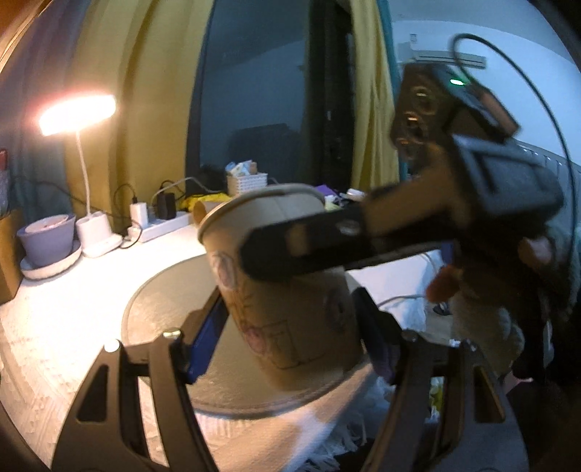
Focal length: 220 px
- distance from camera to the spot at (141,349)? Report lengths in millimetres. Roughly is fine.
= 66
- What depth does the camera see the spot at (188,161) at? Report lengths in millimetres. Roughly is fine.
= 607
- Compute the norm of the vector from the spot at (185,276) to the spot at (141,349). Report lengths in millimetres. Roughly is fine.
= 266
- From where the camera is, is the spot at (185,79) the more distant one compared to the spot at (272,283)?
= Yep
